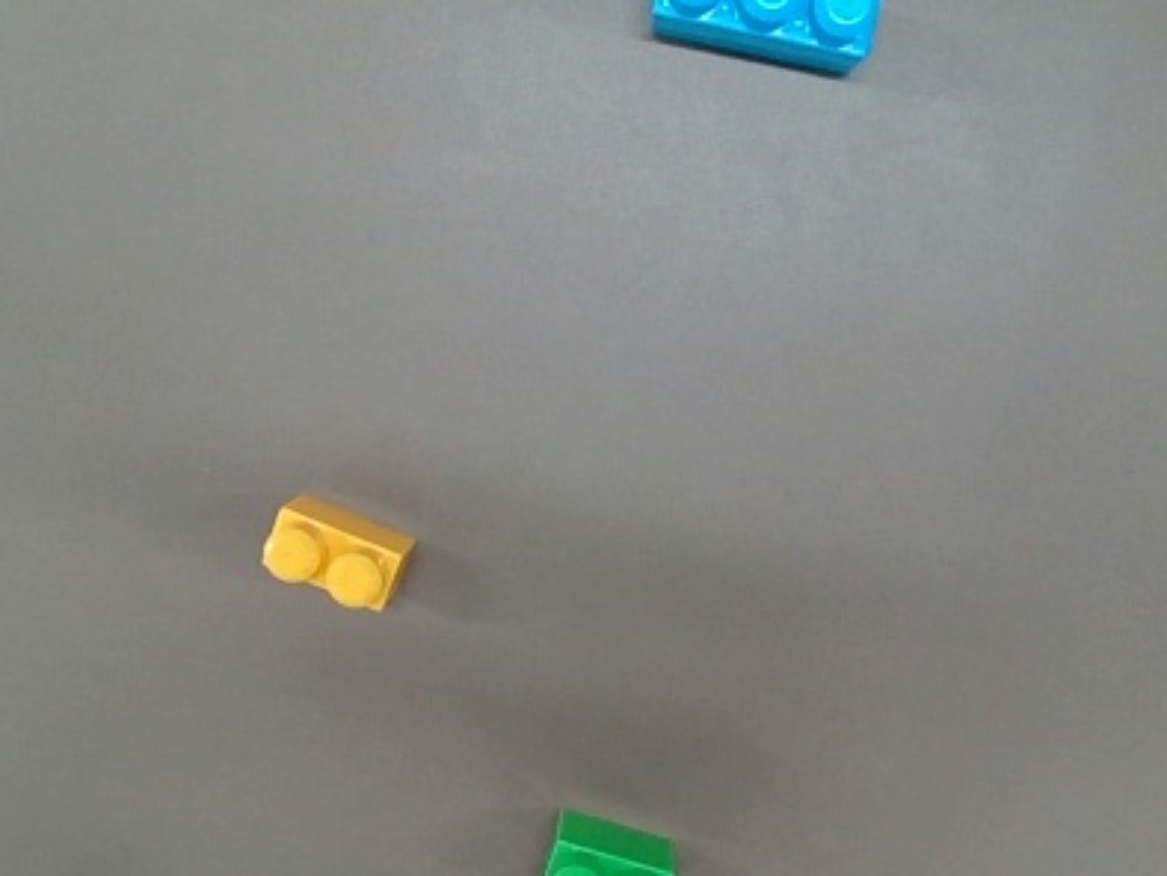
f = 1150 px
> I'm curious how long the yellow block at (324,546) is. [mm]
about 62 mm
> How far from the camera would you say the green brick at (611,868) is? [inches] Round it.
about 23 in
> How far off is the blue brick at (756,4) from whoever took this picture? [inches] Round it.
about 19 in
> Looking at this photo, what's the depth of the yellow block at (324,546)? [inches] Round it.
about 21 in
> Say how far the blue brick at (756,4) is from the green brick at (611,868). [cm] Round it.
about 41 cm
